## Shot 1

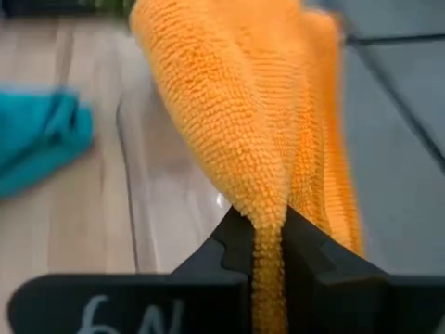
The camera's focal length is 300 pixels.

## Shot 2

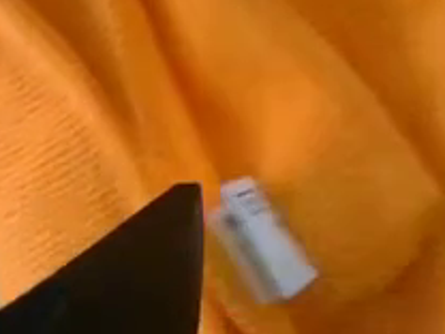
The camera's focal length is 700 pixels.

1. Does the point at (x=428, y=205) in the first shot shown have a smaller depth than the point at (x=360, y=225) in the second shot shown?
No.
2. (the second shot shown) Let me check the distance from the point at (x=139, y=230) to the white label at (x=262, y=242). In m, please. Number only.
0.037
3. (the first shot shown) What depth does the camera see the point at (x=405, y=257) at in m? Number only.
1.191
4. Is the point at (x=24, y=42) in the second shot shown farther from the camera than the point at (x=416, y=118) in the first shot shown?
No.
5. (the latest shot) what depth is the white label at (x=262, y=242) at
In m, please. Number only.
0.122
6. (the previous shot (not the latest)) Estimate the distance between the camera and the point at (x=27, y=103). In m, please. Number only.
0.288
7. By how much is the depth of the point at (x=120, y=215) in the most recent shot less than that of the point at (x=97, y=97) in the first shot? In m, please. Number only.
0.228
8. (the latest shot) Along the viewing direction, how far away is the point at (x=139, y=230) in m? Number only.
0.090
